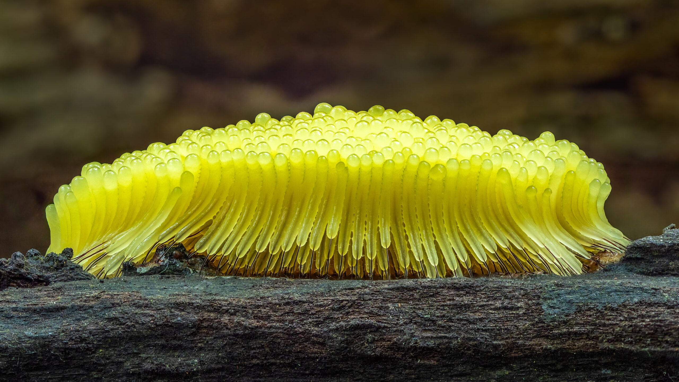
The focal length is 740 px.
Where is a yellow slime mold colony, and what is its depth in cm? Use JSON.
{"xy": [344, 201], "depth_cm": 3.2}
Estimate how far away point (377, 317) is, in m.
0.026
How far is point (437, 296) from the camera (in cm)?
2.7
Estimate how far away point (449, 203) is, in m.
0.032
